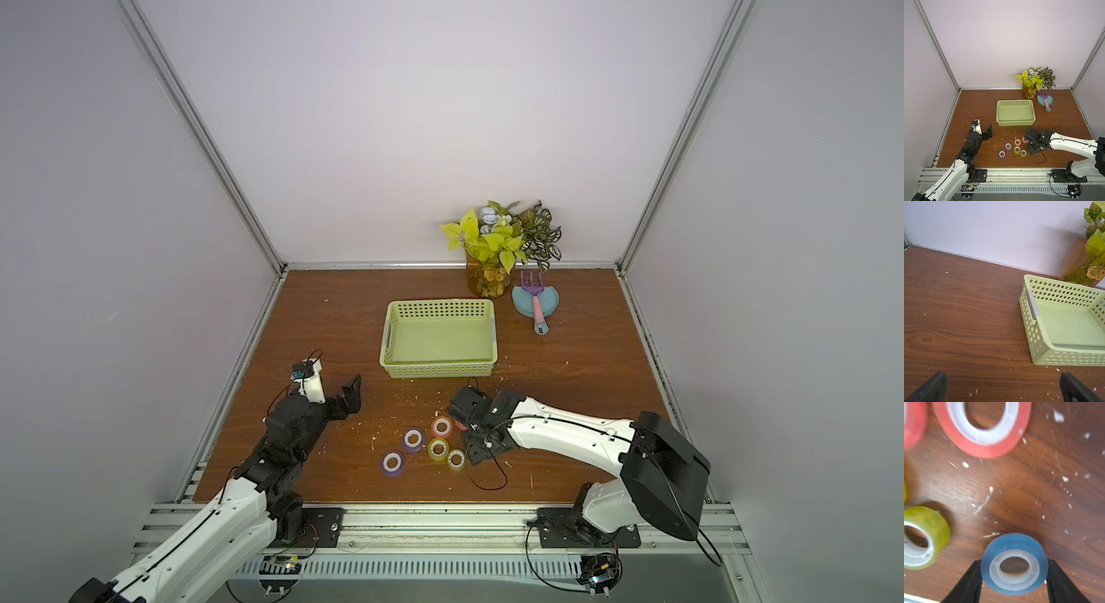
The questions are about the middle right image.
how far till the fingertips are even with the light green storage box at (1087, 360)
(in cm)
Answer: approximately 9.2 centimeters
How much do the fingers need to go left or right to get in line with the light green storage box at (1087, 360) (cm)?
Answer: right: 16.4 centimeters
